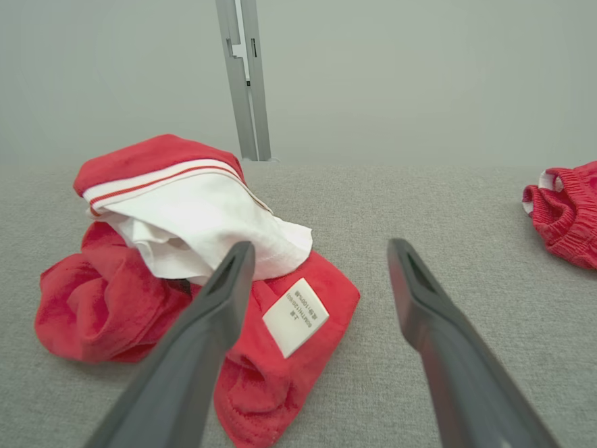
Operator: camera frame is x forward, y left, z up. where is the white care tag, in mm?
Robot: (167, 4, -46)
